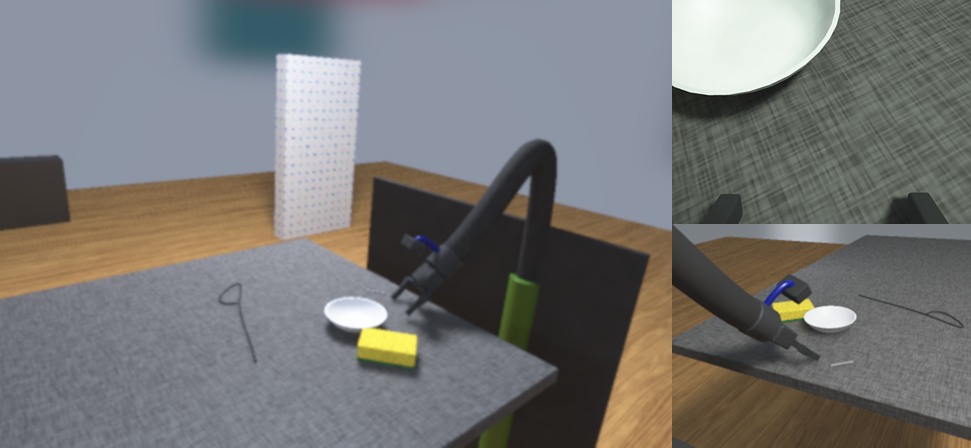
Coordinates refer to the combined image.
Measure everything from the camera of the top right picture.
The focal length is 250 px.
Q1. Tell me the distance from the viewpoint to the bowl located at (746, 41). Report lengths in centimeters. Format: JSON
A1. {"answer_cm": 18.8}

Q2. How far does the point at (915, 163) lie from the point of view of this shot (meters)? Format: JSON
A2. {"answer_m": 0.138}

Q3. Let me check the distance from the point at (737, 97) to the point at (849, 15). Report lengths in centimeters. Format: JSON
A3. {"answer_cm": 10.5}

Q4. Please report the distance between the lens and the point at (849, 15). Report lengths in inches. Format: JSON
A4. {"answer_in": 7.7}

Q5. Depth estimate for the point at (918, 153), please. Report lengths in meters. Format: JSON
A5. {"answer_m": 0.140}

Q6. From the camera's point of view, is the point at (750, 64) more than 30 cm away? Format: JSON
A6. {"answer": false}

